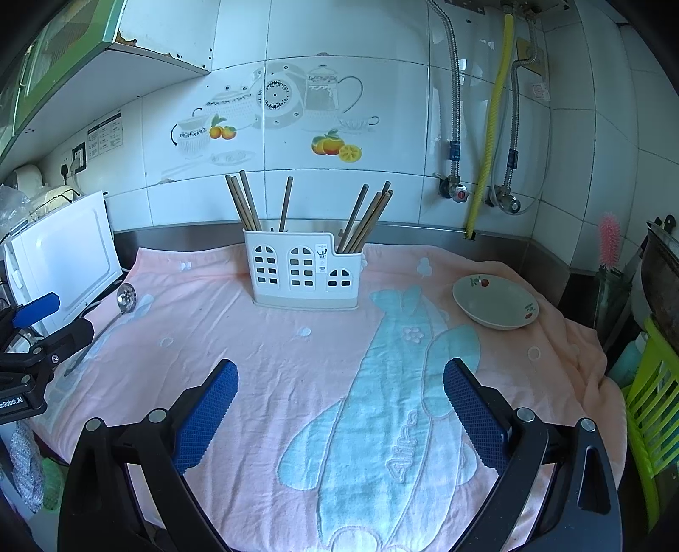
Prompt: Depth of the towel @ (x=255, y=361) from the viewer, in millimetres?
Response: approximately 344 mm

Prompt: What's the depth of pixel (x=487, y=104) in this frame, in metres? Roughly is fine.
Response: approximately 0.37 m

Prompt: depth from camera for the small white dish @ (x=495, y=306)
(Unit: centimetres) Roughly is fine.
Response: approximately 46 cm

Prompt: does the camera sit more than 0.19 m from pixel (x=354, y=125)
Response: yes

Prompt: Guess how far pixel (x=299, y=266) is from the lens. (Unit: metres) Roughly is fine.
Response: approximately 0.41 m

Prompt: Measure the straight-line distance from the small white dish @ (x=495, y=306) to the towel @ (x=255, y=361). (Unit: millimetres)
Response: approximately 450 mm

